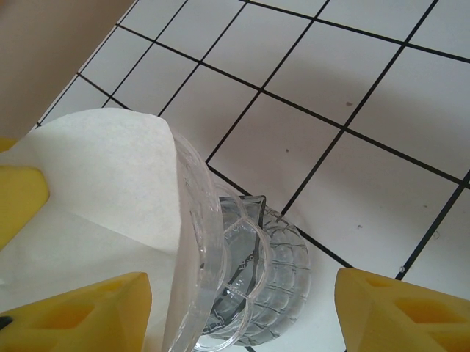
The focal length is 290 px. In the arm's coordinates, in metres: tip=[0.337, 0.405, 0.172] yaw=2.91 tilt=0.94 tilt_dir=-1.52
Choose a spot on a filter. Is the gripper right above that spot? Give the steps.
Filter: at (103, 184)
Where the gripper would land: (311, 298)
Offset right in the image ~ -0.055 m
Offset up in the image ~ 0.041 m
Image right, in the arm's axes = (cos(yaw), sin(yaw)) = (cos(2.91), sin(2.91)) = (-0.973, 0.230)
Image up, in the arm's axes = (-sin(yaw), cos(yaw)) = (-0.230, -0.973)
Move = offset right * image right + offset up * image up = -0.055 * (-0.973, 0.230) + 0.041 * (-0.230, -0.973) = (0.044, -0.053) m
Goal = tip + move = (0.337, 0.405) + (0.044, -0.053) = (0.381, 0.352) m
Length of the move = sqrt(0.044**2 + (-0.053)**2) = 0.069 m
Lined up (within 0.02 m)? 0.069 >= 0.02, so no
